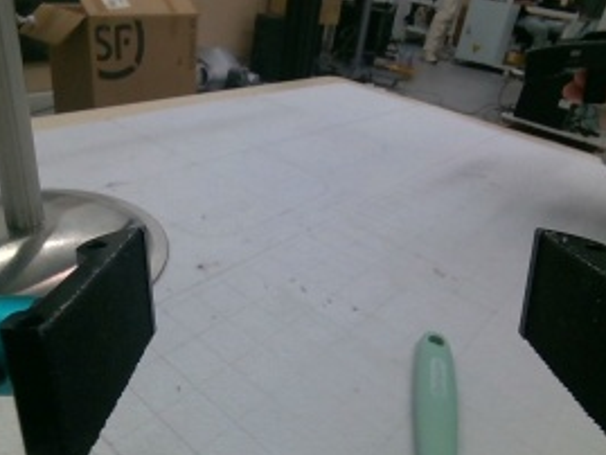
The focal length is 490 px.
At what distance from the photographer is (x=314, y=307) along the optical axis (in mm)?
258

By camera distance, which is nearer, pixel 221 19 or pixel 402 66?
pixel 221 19

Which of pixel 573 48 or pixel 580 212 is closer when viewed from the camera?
pixel 573 48

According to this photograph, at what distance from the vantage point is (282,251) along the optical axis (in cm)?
30.1

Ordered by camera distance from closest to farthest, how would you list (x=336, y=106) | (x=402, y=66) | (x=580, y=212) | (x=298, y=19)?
1. (x=580, y=212)
2. (x=336, y=106)
3. (x=298, y=19)
4. (x=402, y=66)

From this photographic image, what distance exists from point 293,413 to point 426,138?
1.409 feet

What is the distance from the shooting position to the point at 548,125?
3001 millimetres

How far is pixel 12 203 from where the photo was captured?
24.3 cm

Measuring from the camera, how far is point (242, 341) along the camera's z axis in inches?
8.96

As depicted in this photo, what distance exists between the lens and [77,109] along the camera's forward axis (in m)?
1.87

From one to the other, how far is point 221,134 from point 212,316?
27.2cm

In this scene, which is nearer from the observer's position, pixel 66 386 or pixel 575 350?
pixel 66 386

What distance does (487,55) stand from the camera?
5.03m

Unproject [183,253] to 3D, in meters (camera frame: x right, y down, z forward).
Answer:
(-0.070, 0.015, 0.283)

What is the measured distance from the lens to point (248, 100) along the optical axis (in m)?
0.59

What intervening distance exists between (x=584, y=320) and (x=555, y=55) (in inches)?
14.61

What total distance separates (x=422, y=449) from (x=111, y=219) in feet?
0.70

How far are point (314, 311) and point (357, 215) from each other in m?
0.12

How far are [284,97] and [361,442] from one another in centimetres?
50.6

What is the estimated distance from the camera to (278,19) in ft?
10.57

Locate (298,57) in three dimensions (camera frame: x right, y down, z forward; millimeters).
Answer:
(-16, -542, 1555)

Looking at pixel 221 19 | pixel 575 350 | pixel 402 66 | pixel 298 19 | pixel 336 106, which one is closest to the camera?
pixel 575 350

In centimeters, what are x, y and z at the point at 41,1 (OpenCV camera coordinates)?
(-95.4, -82.6, 174.0)
